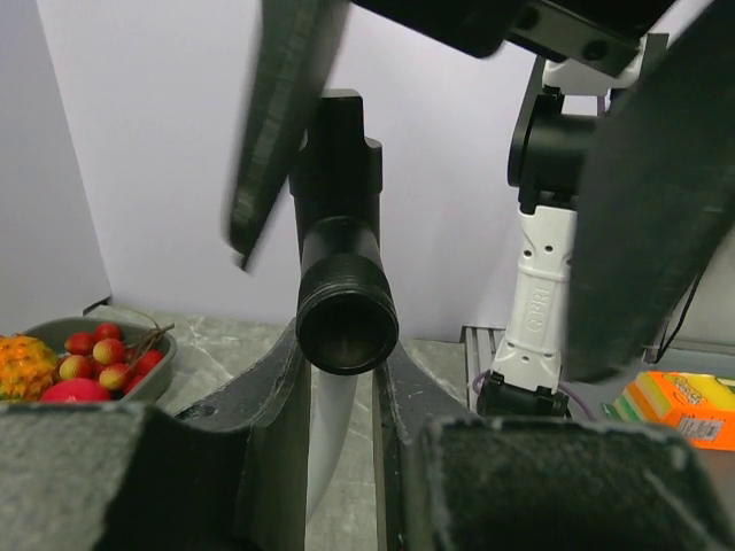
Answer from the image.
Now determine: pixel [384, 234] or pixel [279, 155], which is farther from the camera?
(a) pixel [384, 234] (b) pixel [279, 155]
(a)
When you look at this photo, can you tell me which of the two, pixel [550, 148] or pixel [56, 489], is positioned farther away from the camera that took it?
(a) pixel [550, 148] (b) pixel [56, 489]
(a)
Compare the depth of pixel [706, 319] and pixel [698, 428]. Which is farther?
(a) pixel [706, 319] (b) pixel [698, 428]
(a)
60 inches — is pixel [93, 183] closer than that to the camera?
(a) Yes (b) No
(a)
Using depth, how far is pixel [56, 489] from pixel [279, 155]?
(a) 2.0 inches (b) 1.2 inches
(a)
